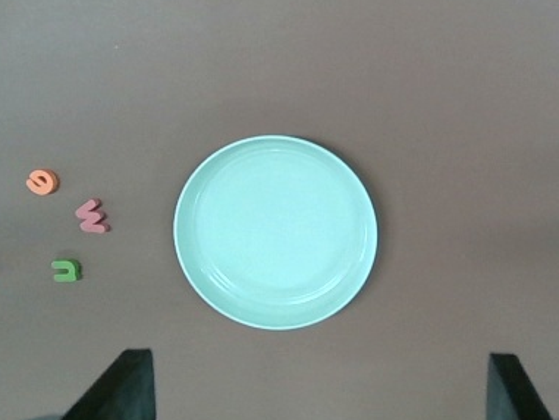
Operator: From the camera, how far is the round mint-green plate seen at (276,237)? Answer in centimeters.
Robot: Looks like 57.6 centimeters.
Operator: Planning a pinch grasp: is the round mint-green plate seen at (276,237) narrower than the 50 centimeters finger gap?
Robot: yes
